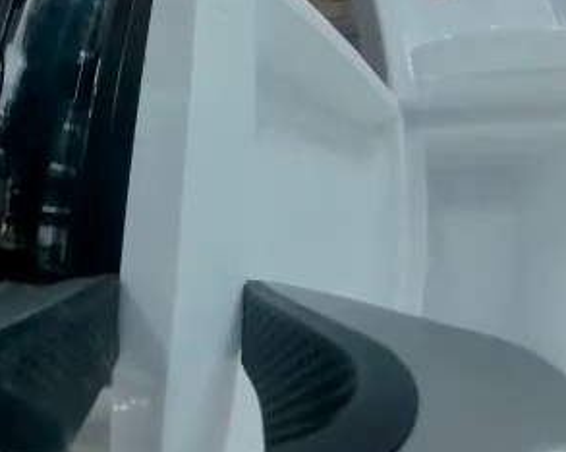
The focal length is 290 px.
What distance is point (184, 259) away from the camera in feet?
0.286

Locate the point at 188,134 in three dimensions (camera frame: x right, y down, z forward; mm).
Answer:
(-28, -28, 84)

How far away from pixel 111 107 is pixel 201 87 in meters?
0.362

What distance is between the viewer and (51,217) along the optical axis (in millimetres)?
335

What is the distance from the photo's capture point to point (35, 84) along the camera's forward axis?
1.127 ft

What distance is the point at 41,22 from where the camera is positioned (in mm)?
345

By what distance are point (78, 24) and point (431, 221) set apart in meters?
0.573

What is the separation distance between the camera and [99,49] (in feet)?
1.015

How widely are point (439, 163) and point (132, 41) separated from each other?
0.461 m

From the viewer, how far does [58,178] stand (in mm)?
328

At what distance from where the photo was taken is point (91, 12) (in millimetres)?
314

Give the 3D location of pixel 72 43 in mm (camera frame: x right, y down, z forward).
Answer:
(-330, -288, 322)

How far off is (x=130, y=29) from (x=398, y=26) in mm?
397

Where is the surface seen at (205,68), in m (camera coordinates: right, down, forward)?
(-0.023, -0.051, 0.084)

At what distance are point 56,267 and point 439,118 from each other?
0.494 m

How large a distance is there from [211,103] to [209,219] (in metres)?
0.038

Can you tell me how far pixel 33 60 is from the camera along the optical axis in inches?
13.62

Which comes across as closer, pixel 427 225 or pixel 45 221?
pixel 427 225

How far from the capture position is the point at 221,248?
9.7cm
